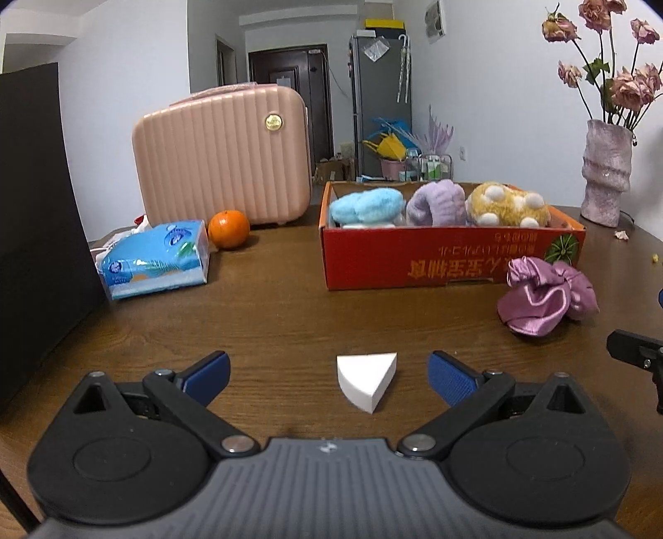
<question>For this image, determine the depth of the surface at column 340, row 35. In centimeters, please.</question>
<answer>355.5 cm</answer>
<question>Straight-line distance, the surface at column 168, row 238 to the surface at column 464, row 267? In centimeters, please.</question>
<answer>35.3 cm</answer>
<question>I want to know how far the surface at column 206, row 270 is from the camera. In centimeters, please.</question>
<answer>37.9 cm</answer>
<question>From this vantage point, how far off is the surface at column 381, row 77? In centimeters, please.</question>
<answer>250.8 cm</answer>
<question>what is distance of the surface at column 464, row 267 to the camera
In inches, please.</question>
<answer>12.2 in</answer>
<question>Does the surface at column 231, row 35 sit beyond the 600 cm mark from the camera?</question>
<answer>no</answer>
